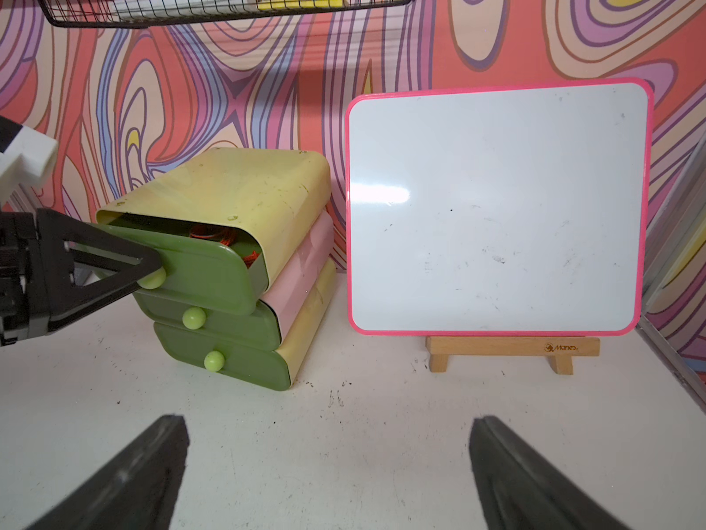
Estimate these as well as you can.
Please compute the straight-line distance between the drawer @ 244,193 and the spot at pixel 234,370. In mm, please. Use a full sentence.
The vector from the drawer @ 244,193 to the spot at pixel 234,370 has a length of 213 mm.
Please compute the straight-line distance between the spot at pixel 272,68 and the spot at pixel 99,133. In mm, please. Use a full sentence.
The vector from the spot at pixel 272,68 to the spot at pixel 99,133 has a length of 364 mm.
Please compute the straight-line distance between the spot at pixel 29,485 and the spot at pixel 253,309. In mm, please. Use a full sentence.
The vector from the spot at pixel 29,485 to the spot at pixel 253,309 has a length of 313 mm.
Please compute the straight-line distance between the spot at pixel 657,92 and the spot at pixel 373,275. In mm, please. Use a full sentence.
The vector from the spot at pixel 657,92 to the spot at pixel 373,275 has a length of 436 mm.
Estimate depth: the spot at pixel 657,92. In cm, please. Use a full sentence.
Looking through the camera, the spot at pixel 657,92 is about 41.8 cm away.
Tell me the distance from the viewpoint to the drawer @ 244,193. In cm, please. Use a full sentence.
Relative to the camera, the drawer @ 244,193 sits at a depth of 29.7 cm.
